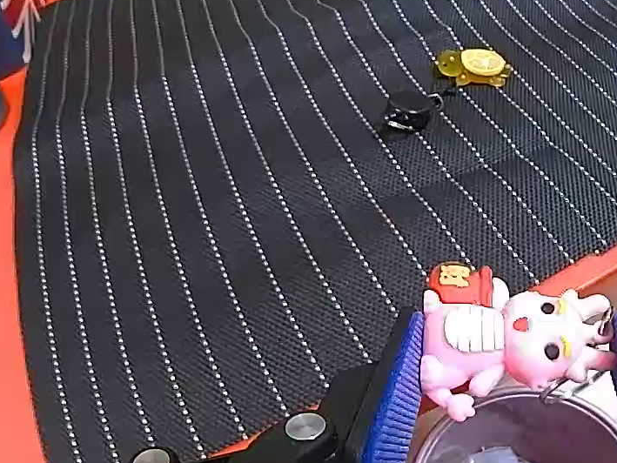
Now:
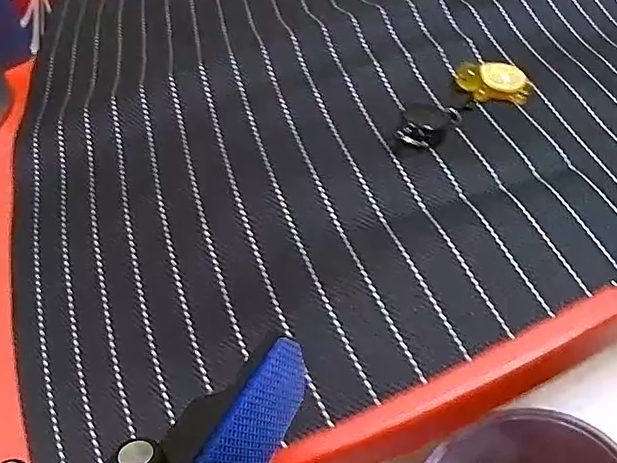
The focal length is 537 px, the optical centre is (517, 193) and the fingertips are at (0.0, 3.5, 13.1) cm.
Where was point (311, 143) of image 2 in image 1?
[302, 133]
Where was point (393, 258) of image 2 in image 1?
[385, 237]
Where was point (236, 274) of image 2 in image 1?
[237, 262]
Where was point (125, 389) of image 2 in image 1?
[135, 381]
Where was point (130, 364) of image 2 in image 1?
[139, 356]
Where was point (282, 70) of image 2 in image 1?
[270, 66]
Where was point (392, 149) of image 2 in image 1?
[379, 135]
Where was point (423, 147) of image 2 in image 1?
[409, 131]
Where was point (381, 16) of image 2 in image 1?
[363, 10]
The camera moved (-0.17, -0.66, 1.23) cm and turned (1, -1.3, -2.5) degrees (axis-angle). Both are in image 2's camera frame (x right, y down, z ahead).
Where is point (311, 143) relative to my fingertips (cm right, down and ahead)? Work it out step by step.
Same point in image 1: (302, 133)
Lens distortion: too large to triangulate
Depth by eye ≈ 26.3 cm
Right of the camera ≈ -10.7 cm
Down from the camera ≈ -2.6 cm
From the fingertips = (right, down, depth) − fingertips = (-10.7, -2.6, 26.3) − (0.0, 3.5, 13.1) = (-10.7, -6.1, 13.2) cm
Is that point where the fingertips would close? no
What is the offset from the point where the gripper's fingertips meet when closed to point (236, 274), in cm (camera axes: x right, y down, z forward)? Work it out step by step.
Same point in image 1: (237, 262)
Lens distortion: too large to triangulate
Depth by eye ≈ 20.9 cm
Right of the camera ≈ -12.3 cm
Down from the camera ≈ 3.5 cm
From the fingertips = (right, down, depth) − fingertips = (-12.3, 3.5, 20.9) − (0.0, 3.5, 13.1) = (-12.3, 0.0, 7.8) cm
Is that point where the fingertips would close? no
